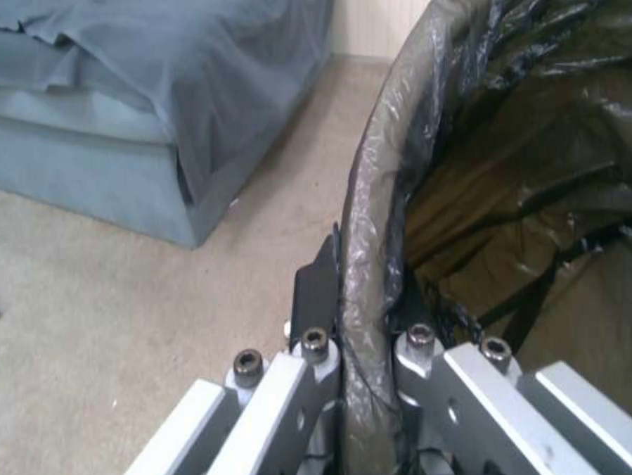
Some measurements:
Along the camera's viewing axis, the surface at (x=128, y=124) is 540 mm out.
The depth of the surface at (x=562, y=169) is 183 mm.
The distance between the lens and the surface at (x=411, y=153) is 119 mm.
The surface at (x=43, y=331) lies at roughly 588 mm from the camera.
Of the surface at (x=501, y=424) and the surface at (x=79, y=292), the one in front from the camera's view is the surface at (x=501, y=424).
